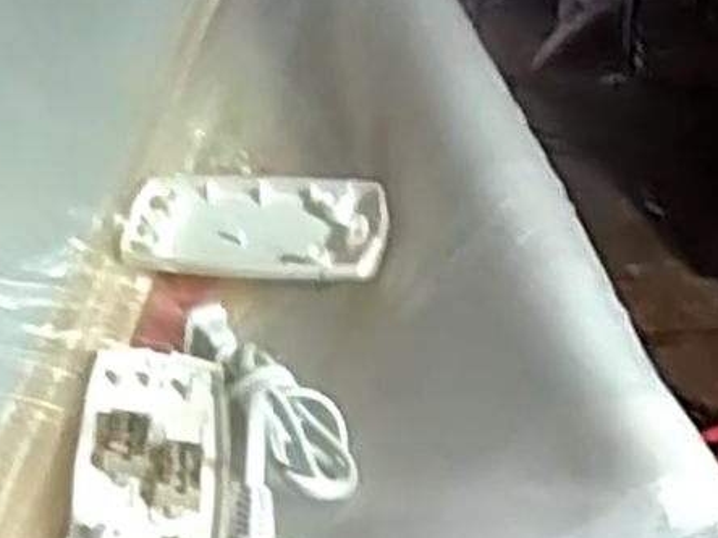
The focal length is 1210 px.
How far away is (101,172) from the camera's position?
0.517 meters

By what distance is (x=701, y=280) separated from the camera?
0.583 m

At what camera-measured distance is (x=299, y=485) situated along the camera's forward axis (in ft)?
1.353

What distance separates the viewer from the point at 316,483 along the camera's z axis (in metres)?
0.415

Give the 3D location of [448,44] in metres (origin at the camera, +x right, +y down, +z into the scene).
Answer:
(0.038, -0.098, 0.528)

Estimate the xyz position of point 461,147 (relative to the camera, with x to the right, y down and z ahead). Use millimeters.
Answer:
(41, -49, 491)

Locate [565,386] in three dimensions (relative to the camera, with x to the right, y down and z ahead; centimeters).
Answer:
(6.4, 3.7, 38.9)

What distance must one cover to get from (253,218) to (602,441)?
0.640 ft

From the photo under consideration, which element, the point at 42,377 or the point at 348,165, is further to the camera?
the point at 348,165

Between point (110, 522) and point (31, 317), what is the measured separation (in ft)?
0.311

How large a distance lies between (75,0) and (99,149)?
0.087 m

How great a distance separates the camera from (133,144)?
0.532 m

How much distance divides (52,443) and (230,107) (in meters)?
0.201

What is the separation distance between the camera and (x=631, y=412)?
1.240ft

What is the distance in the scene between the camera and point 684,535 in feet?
1.188

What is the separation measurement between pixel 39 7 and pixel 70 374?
0.196 metres

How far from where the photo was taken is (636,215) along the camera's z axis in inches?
24.71

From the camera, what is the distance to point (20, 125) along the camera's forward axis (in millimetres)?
511

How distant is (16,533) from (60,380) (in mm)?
69
